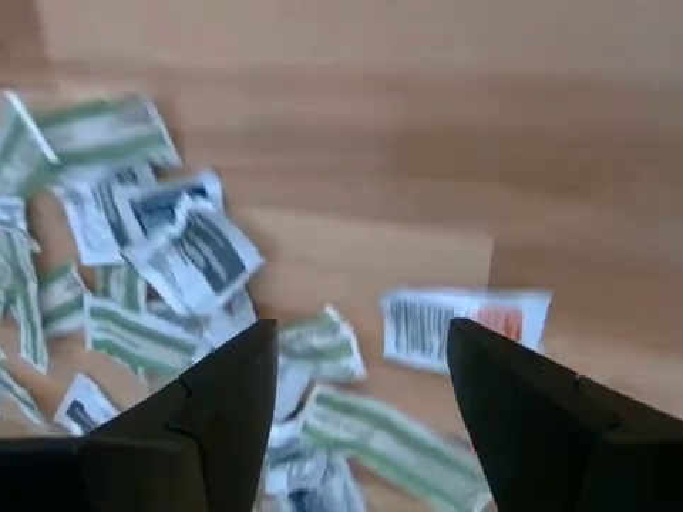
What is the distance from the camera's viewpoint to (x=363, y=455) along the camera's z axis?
211 millimetres

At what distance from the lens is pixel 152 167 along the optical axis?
0.635 ft

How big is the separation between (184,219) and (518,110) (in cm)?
13.3

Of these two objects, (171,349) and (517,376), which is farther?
(171,349)

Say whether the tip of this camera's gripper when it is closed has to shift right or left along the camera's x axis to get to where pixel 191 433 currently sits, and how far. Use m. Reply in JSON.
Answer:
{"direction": "left", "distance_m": 0.026}

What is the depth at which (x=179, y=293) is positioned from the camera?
206 millimetres

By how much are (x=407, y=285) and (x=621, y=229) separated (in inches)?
2.77

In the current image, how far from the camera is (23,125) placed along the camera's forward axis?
0.708 ft

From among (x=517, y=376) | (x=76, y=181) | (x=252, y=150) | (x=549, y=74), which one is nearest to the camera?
(x=517, y=376)

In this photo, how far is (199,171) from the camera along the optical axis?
0.189m

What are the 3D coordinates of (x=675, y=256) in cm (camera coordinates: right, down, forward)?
(9.9, 0.0, 13.9)

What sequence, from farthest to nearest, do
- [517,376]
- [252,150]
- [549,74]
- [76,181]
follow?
[76,181], [252,150], [549,74], [517,376]

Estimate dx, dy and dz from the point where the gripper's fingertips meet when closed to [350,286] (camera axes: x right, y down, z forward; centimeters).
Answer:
(-0.3, -0.6, 7.3)

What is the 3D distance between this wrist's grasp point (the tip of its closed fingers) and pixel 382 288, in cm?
7.0

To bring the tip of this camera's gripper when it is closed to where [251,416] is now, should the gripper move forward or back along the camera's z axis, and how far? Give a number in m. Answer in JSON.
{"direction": "back", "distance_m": 0.030}

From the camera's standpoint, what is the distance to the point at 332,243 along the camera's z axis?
0.179m

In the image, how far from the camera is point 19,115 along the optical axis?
0.705 feet

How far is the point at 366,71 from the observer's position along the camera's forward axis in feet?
0.497

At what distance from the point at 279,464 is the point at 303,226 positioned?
11.9cm

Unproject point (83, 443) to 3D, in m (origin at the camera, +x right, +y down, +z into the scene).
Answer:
(-0.020, 0.015, 0.035)

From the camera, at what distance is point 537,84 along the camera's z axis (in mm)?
136

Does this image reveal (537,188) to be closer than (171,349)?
Yes

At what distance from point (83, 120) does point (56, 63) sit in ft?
0.085

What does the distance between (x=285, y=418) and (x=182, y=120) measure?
0.458ft

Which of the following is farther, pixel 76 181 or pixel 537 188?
pixel 76 181

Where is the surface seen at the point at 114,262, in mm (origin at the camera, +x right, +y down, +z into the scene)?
(-112, 3, 223)

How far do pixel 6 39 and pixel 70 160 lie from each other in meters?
0.059
